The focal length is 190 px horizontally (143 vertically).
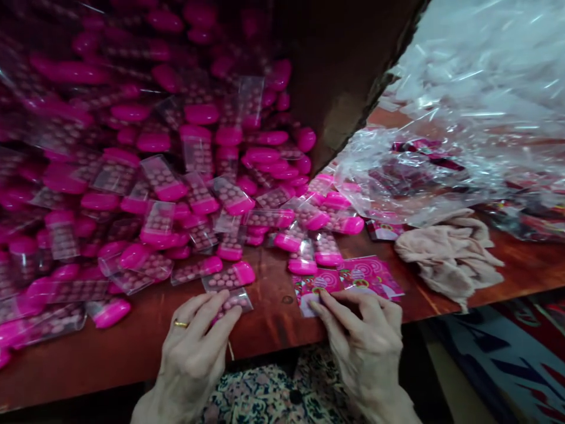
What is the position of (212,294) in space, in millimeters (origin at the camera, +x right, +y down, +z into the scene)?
(-85, 134, 213)

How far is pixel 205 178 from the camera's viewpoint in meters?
0.227

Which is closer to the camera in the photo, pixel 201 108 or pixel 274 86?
pixel 201 108

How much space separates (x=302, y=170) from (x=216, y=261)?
20.6 cm

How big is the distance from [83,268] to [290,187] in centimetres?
31.7

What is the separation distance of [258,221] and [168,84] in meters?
0.245

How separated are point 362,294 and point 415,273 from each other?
120mm

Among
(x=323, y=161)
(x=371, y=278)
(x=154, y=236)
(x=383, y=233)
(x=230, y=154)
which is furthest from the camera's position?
(x=383, y=233)

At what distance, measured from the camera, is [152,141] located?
18.6 centimetres

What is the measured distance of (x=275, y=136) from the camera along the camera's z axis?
0.701ft

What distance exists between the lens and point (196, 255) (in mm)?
260

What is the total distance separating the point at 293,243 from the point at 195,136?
236 mm

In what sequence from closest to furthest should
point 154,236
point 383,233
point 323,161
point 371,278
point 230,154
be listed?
point 154,236
point 230,154
point 323,161
point 371,278
point 383,233

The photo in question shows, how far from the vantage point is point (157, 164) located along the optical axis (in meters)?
0.192

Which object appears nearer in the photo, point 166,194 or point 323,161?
point 166,194

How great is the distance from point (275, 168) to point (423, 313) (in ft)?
1.040

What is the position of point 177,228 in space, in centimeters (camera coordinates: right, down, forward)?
(-14.4, 3.0, 23.0)

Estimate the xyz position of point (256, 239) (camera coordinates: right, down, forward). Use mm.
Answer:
(-40, 57, 283)

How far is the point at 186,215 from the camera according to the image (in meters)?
0.217

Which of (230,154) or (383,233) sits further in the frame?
(383,233)

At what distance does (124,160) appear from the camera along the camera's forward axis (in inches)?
7.05

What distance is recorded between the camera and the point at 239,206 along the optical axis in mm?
232

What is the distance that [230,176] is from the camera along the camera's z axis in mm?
241
